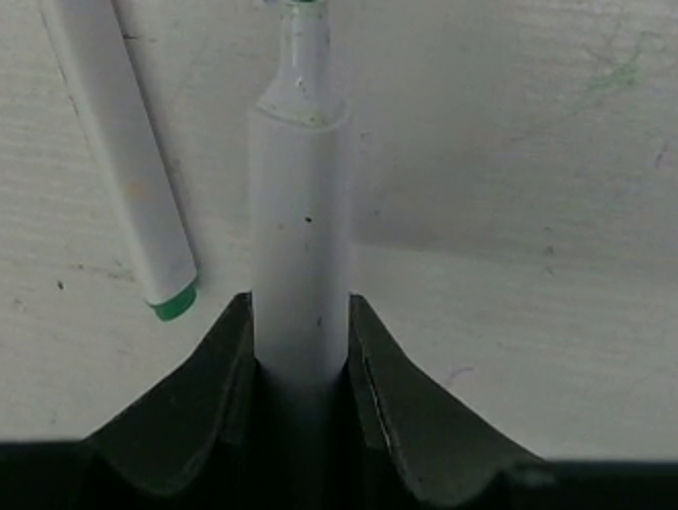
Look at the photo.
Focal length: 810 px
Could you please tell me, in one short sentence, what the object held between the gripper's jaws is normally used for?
It looks like a marker pen, which is normally used for drawing, writing or colouring.
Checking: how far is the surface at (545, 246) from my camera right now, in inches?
7
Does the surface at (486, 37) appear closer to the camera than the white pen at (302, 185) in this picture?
no
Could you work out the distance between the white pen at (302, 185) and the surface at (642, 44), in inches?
3
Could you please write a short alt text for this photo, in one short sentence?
A dark gripper holds a white marker above a pale, scuffed surface, with another marker lying to the left.
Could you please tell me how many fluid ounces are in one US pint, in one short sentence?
There are 16 US fluid ounces in one US pint.
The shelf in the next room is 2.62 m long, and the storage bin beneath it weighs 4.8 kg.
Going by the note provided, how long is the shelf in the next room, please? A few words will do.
2.62 m long
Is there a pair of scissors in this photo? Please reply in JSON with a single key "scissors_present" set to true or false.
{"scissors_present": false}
